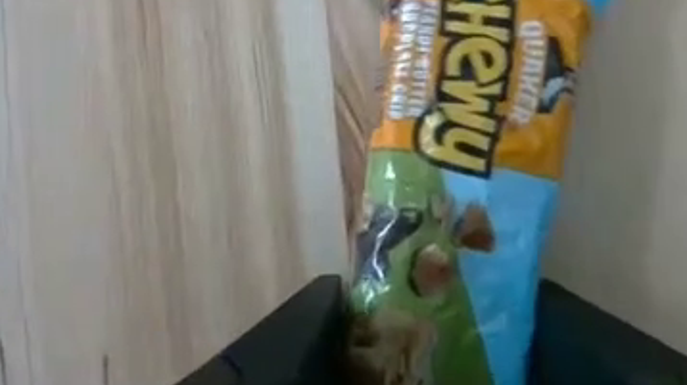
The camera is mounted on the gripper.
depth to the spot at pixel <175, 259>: 4.0 inches.
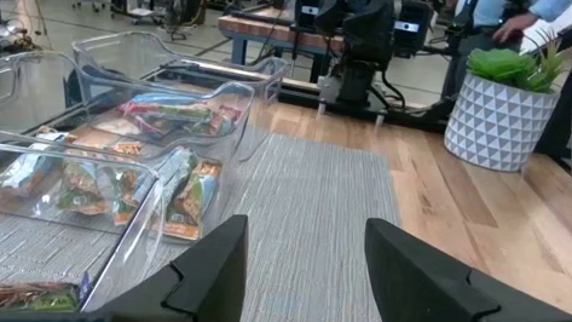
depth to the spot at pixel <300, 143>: 22.9 inches.
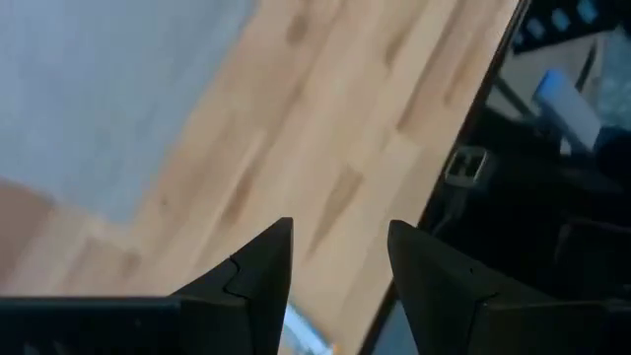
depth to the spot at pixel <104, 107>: 10.1 inches.
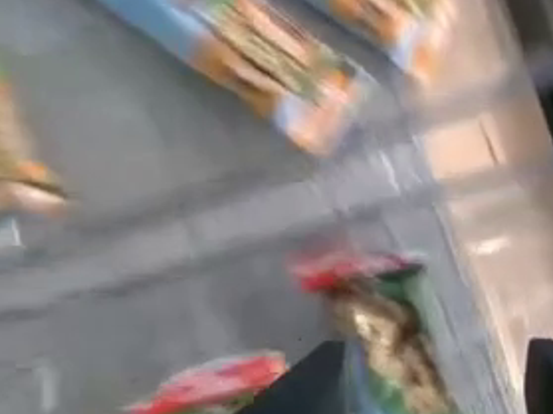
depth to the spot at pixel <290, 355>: 8.3 inches.
